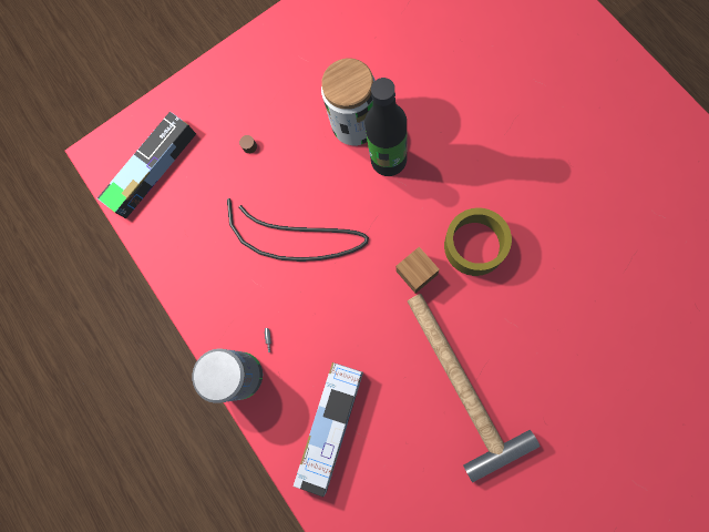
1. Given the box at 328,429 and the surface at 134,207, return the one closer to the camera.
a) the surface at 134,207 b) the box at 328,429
b
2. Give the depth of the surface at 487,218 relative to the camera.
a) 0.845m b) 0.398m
a
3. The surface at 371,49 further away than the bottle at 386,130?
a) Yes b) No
a
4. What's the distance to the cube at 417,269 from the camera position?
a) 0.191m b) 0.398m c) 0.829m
c
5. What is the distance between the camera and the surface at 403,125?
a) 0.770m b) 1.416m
a
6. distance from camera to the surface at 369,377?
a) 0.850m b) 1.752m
a
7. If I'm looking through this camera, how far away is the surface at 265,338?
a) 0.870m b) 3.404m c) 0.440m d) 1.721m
a
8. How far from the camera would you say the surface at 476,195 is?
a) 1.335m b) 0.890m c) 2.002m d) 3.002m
b
